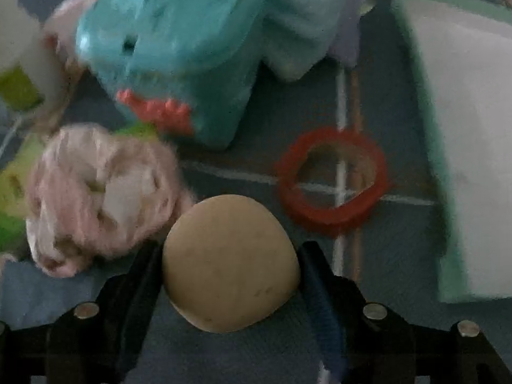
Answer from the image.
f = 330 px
- Which way, up or down in the image, would the red tape roll have to slide to end up at the teal box at (171, 38)?
= up
- left or right: which way does the teal box at (171, 38) go to reach the red tape roll?
= right
- Is the red tape roll broader than 25 mm? (yes/no)
= Yes
